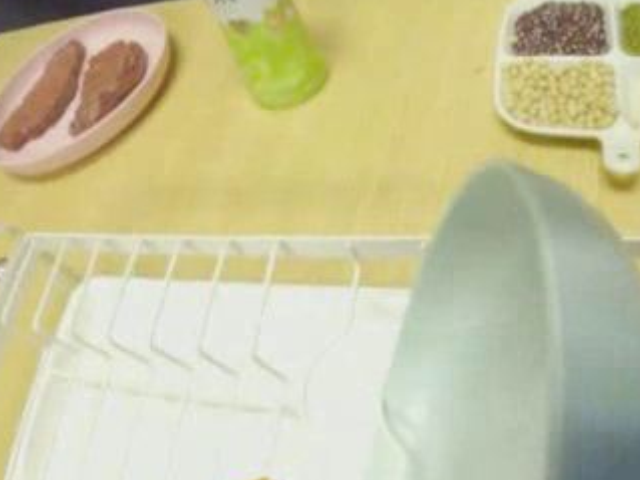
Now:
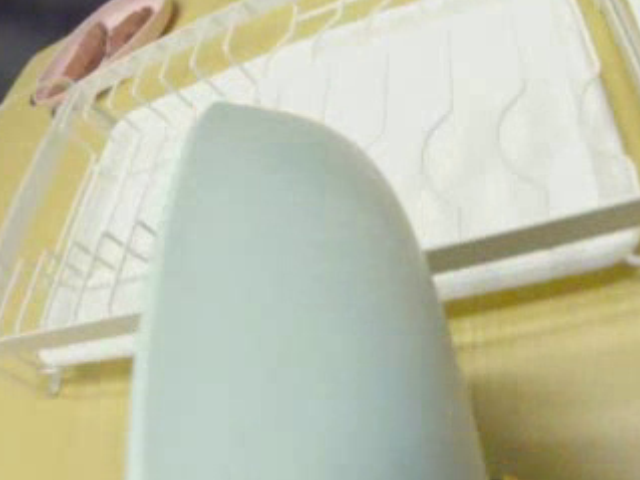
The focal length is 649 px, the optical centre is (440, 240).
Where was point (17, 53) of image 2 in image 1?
out of view
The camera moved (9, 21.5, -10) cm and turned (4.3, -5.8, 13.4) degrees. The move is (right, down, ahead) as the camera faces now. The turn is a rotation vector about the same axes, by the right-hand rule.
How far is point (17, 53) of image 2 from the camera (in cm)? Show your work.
In image 1: out of view, so can't triangulate
Depth by eye ≈ 85.2 cm
